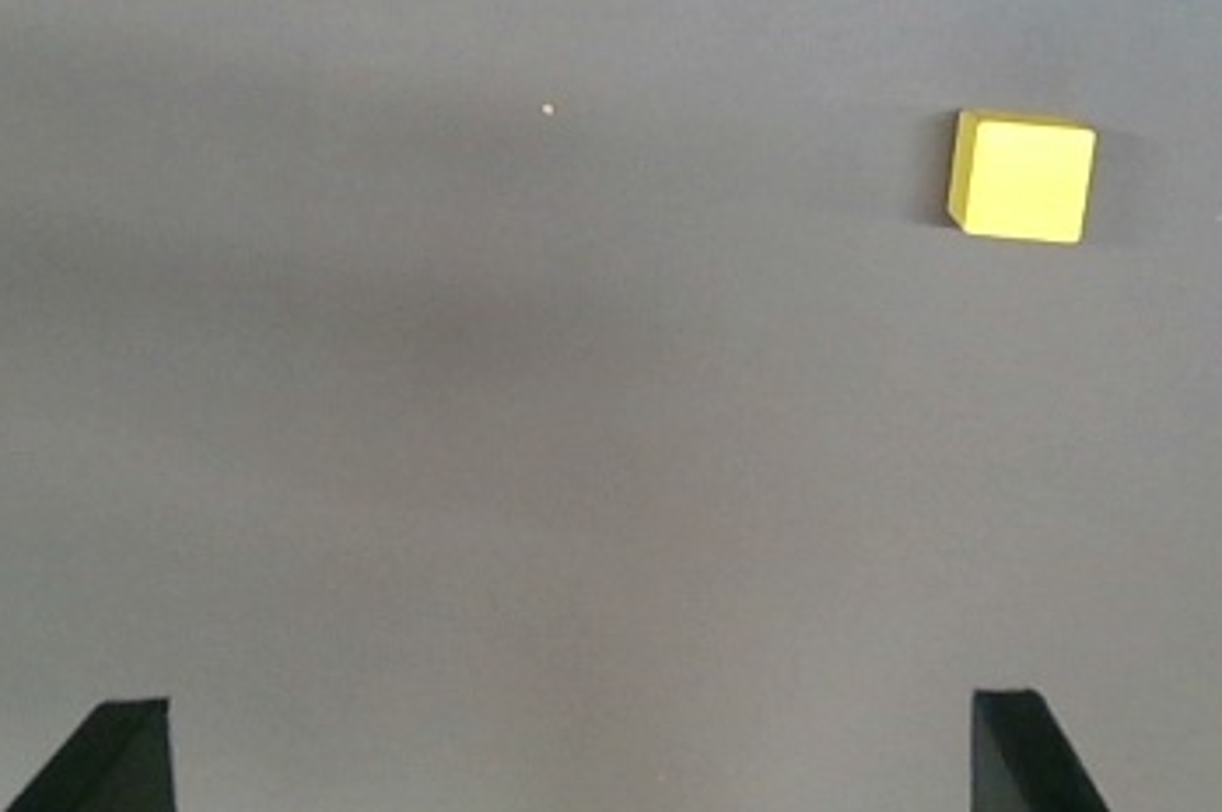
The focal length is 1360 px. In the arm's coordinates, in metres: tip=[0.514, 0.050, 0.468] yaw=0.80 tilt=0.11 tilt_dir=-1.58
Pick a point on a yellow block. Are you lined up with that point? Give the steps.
Yellow block: pixel (1017, 166)
Spot straight below the gripper: (708, 159)
Gap right in the image ≈ 0.132 m
Gap up in the image ≈ 0.003 m
Image right, in the arm's axes = (cos(yaw), sin(yaw)) = (cos(0.80), sin(0.80)) = (0.697, 0.717)
Image up, in the arm's axes = (-sin(yaw), cos(yaw)) = (-0.717, 0.697)
Move = gap right * image right + gap up * image up = 0.132 * (0.697, 0.717) + 0.003 * (-0.717, 0.697) = (0.090, 0.097) m
New position = tip + move = (0.514, 0.050) + (0.090, 0.097) = (0.604, 0.147) m
Distance to move = sqrt(0.090^2 + 0.097^2) = 0.132 m
Lined up (within 0.02 m)? 0.132 >= 0.02, so no
